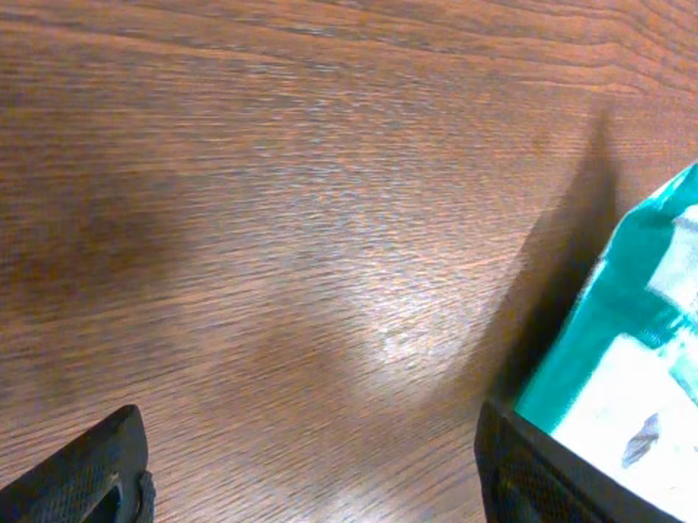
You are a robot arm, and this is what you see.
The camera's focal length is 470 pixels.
> I need to know if pixel 599,397 is closer than 30 cm to the camera.
yes
> I need to know if pixel 404,281 is closer than 12 cm to the camera.
no
> I need to know if pixel 476,321 is closer than 30 cm to the camera.
yes
